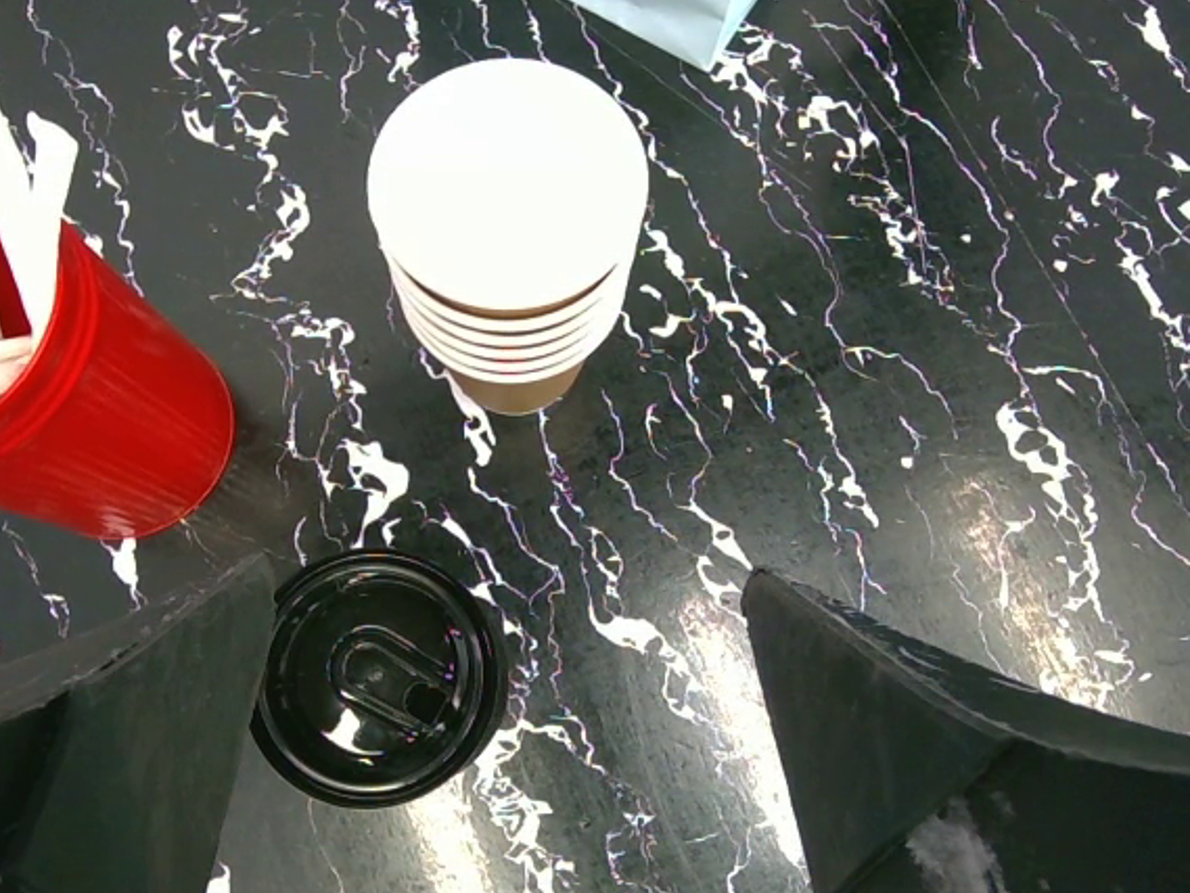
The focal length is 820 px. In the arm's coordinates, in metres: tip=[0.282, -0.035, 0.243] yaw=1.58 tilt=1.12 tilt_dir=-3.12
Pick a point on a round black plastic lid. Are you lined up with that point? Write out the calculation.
Round black plastic lid: at (383, 691)
Going straight down, the gripper lands at: (526, 649)
Gap right in the picture ≈ -0.051 m
Gap up in the picture ≈ -0.020 m
Picture right, in the arm's axes = (cos(yaw), sin(yaw)) = (cos(1.58), sin(1.58)) = (-0.009, 1.000)
Picture up, in the arm's axes = (-sin(yaw), cos(yaw)) = (-1.000, -0.009)
Move = gap right × picture right + gap up × picture up = -0.051 × (-0.009, 1.000) + (-0.020) × (-1.000, -0.009) = (0.020, -0.051) m
Target = tip + move = (0.282, -0.035) + (0.020, -0.051) = (0.302, -0.086) m
Length of the move = √(0.020² + (-0.051)²) = 0.055 m
Lined up (within 0.02 m)? 0.055 ≥ 0.02, so no
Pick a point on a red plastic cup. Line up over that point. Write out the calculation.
Red plastic cup: at (105, 442)
Going straight down, the gripper lands at: (526, 649)
Gap right in the picture ≈ -0.154 m
Gap up in the picture ≈ 0.067 m
Picture right, in the arm's axes = (cos(yaw), sin(yaw)) = (cos(1.58), sin(1.58)) = (-0.009, 1.000)
Picture up, in the arm's axes = (-sin(yaw), cos(yaw)) = (-1.000, -0.009)
Move = gap right × picture right + gap up × picture up = -0.154 × (-0.009, 1.000) + 0.067 × (-1.000, -0.009) = (-0.066, -0.155) m
Target = tip + move = (0.282, -0.035) + (-0.066, -0.155) = (0.216, -0.190) m
Length of the move = √((-0.066)² + (-0.155)²) = 0.168 m
Lined up to begin with (within 0.02 m)? 0.168 ≥ 0.02, so no
